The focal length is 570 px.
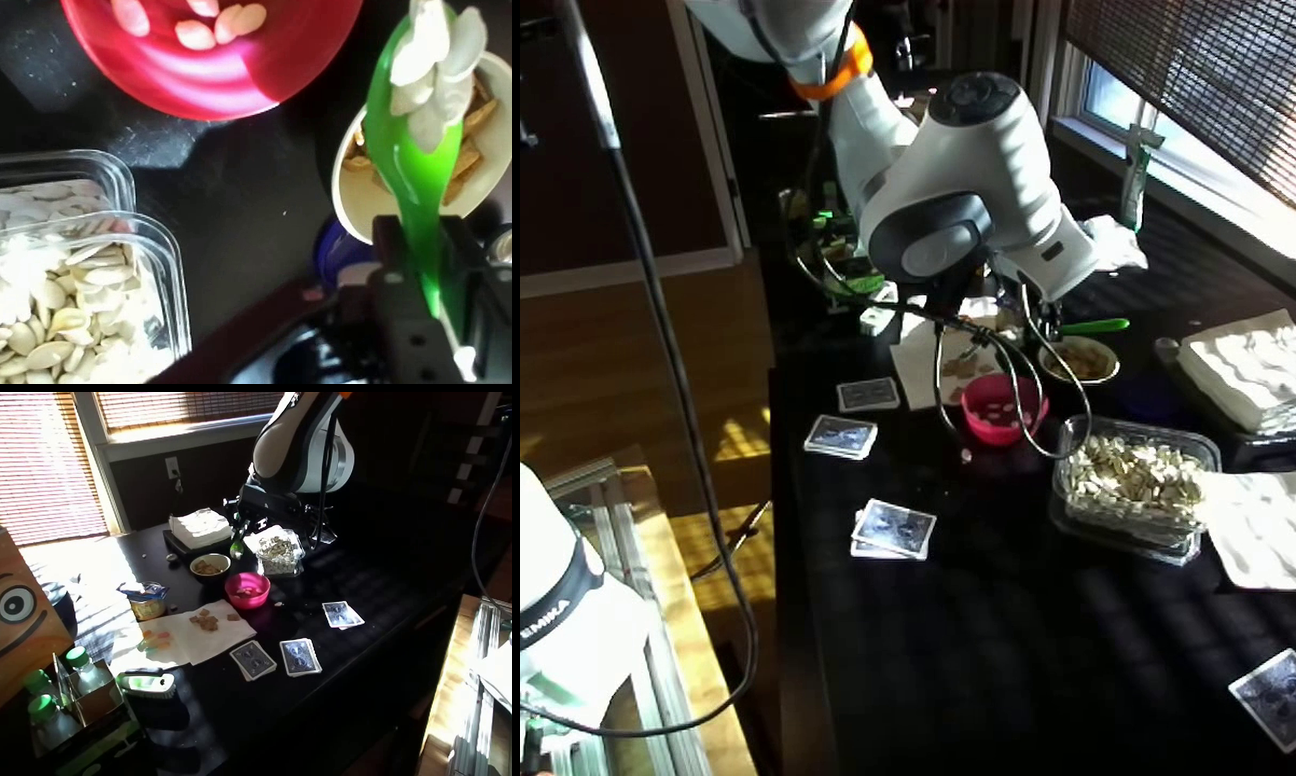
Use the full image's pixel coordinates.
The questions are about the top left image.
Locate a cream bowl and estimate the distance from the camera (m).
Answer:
(505, 144), 0.298 m

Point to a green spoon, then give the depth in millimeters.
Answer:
[413, 175], 150 millimeters

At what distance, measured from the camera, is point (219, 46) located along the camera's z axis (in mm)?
275

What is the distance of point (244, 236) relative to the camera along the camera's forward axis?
14.03 inches

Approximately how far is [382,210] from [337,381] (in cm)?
19.7

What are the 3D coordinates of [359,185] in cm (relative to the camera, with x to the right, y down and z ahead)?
(5.9, -0.4, 32.0)

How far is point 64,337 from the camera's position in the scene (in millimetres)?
293

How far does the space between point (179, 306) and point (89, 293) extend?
0.040 metres

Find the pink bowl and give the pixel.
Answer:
(191, 92)

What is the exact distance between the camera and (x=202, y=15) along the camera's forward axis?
26.5 cm

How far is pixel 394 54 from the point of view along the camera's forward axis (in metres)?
0.151

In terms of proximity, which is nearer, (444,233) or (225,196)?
(444,233)

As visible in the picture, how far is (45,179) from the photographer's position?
0.285m

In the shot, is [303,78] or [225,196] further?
[225,196]

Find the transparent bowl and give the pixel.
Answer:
[177, 291]

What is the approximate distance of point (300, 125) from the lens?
0.325 m

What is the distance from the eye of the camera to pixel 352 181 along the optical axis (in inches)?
12.39

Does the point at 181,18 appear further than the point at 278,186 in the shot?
No

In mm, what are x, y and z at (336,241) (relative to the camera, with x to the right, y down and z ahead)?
(55, 34, 385)

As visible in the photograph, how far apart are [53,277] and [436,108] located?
0.679 ft
